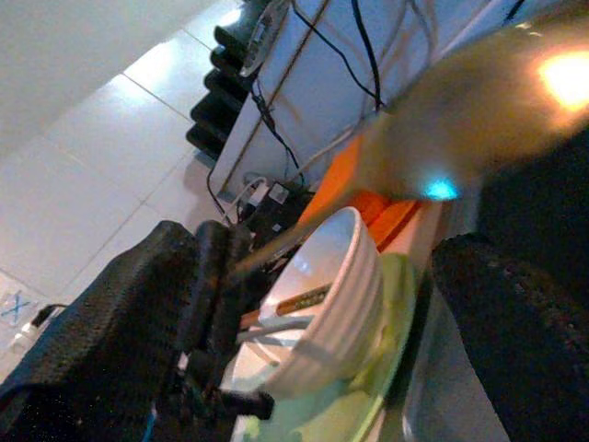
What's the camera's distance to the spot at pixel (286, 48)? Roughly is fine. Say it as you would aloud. Five hundred twenty-six millimetres.
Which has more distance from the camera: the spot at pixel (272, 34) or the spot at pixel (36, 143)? The spot at pixel (36, 143).
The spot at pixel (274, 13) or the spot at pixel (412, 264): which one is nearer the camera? The spot at pixel (412, 264).
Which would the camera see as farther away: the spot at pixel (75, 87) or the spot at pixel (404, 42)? The spot at pixel (75, 87).
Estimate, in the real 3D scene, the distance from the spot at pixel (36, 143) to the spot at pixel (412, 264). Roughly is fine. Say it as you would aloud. Eight hundred fifty-five millimetres.
